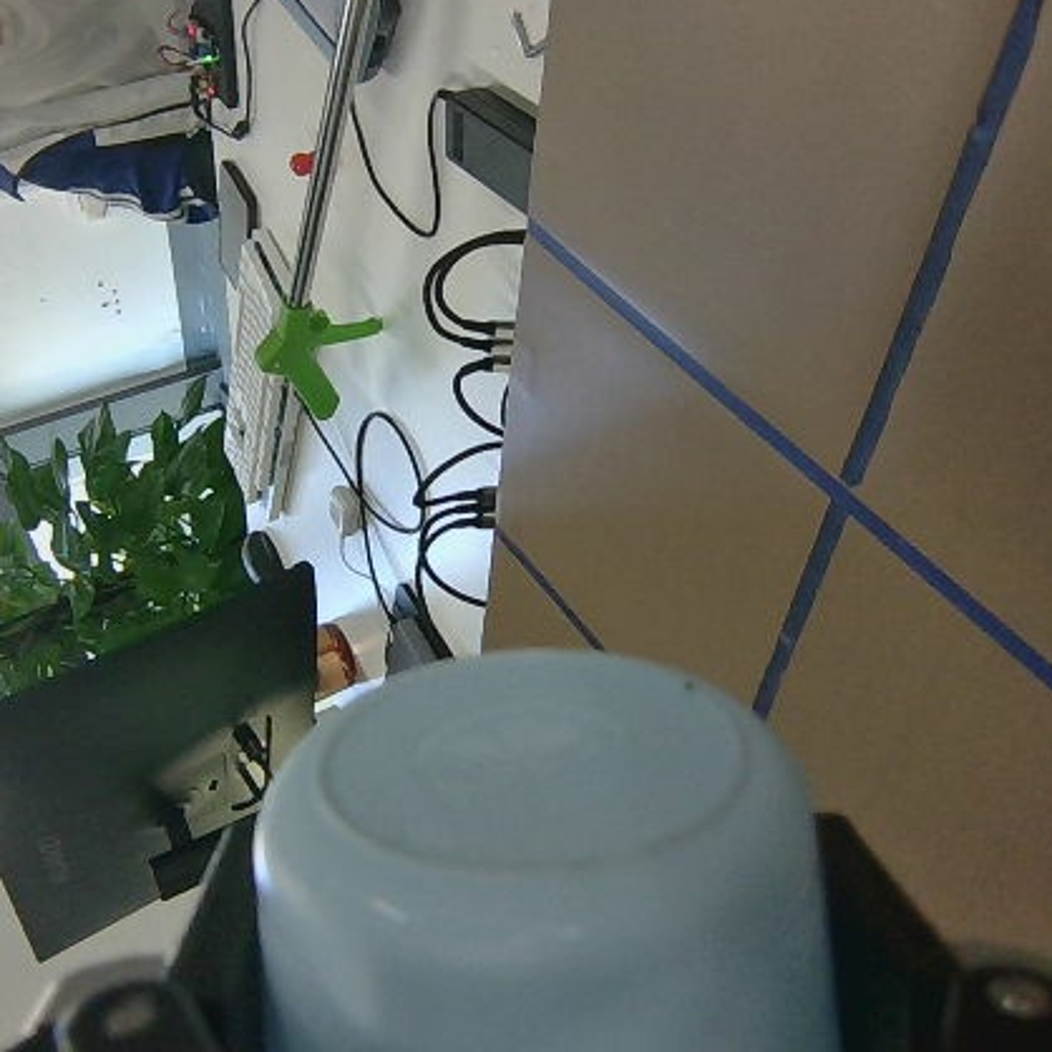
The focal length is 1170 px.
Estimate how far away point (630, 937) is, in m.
0.105
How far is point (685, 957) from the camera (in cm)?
10.6
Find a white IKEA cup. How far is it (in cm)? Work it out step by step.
Pixel: (529, 849)
Edges: (255, 851), (816, 851)
Apparent size = 816 − 255 = 561 px
Actual size ≈ 5.7 cm
Distance from the camera = focal length × actual size / apparent size = 1170 × 5.7 / 561 = 11.9 cm
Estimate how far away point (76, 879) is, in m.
1.091
